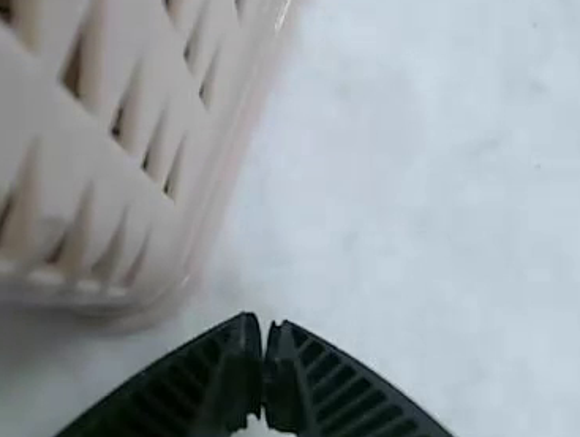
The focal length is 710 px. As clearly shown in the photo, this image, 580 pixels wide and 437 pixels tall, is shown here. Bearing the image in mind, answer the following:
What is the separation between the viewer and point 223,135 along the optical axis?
13.9 cm

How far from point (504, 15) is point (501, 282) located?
5.4 centimetres

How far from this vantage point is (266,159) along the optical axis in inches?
5.56

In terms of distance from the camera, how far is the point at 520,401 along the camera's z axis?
136 mm

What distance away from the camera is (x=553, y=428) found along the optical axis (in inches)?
5.33

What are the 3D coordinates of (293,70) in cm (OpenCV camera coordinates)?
(0.1, -3.0, 14.4)

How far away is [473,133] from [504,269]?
0.090 feet

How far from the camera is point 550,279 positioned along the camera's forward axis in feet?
0.457

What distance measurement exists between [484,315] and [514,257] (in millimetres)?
13

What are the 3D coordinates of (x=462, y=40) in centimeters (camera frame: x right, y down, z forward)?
(3.5, -3.6, 14.5)

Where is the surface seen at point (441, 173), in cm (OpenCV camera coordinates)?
(3.0, -0.9, 14.1)

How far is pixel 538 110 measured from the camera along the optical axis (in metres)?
0.143

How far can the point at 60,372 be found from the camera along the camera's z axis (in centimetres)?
13.4

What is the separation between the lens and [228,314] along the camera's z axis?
137 mm

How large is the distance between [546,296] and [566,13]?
2.26 inches

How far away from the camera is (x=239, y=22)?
4.99 inches

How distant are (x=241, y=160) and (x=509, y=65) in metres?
0.057
